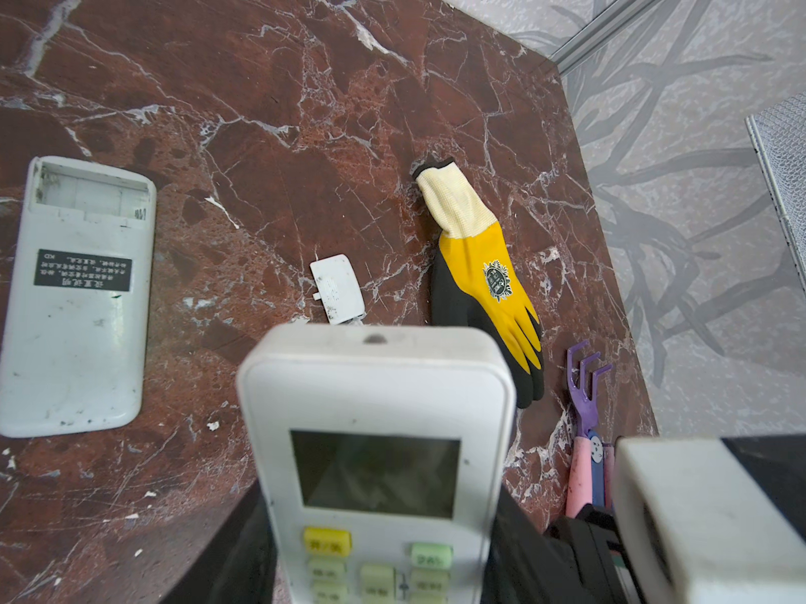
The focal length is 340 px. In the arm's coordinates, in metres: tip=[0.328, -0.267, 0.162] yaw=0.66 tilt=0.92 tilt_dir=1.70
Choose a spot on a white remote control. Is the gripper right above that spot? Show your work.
White remote control: at (375, 386)
Going straight down, the gripper lands at: (380, 497)
Error right in the image ≈ -0.022 m
Error up in the image ≈ 0.026 m
Image right, in the arm's axes = (cos(yaw), sin(yaw)) = (cos(0.66), sin(0.66)) = (0.790, 0.613)
Image up, in the arm's axes = (-sin(yaw), cos(yaw)) = (-0.613, 0.790)
Move = error right · image right + error up · image up = -0.022 · (0.790, 0.613) + 0.026 · (-0.613, 0.790) = (-0.033, 0.007) m
New position = tip + move = (0.328, -0.267) + (-0.033, 0.007) = (0.295, -0.260) m
Distance to move = √((-0.033)² + 0.007²) = 0.034 m
Lined up (within 0.02 m)? 0.034 ≥ 0.02, so no
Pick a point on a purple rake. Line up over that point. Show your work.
Purple rake: at (585, 411)
Going straight down, the gripper lands at: (380, 497)
Error right in the image ≈ 0.391 m
Error up in the image ≈ 0.017 m
Image right, in the arm's axes = (cos(yaw), sin(yaw)) = (cos(0.66), sin(0.66)) = (0.790, 0.613)
Image up, in the arm's axes = (-sin(yaw), cos(yaw)) = (-0.613, 0.790)
Move = error right · image right + error up · image up = 0.391 · (0.790, 0.613) + 0.017 · (-0.613, 0.790) = (0.298, 0.253) m
New position = tip + move = (0.328, -0.267) + (0.298, 0.253) = (0.626, -0.014) m
Distance to move = √(0.298² + 0.253²) = 0.391 m
Lined up before the move (within 0.02 m)? 0.391 ≥ 0.02, so no
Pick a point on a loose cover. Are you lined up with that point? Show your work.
Loose cover: at (338, 287)
Going straight down, the gripper lands at: (380, 497)
Error right in the image ≈ 0.056 m (measured in the arm's xy plane; from this camera angle, the point appears left of the landing spot)
Error up in the image ≈ 0.108 m
Image right, in the arm's axes = (cos(yaw), sin(yaw)) = (cos(0.66), sin(0.66)) = (0.790, 0.613)
Image up, in the arm's axes = (-sin(yaw), cos(yaw)) = (-0.613, 0.790)
Move = error right · image right + error up · image up = 0.056 · (0.790, 0.613) + 0.108 · (-0.613, 0.790) = (-0.022, 0.120) m
New position = tip + move = (0.328, -0.267) + (-0.022, 0.120) = (0.306, -0.147) m
Distance to move = √((-0.022)² + 0.120²) = 0.122 m
Lined up (within 0.02 m)? 0.122 ≥ 0.02, so no
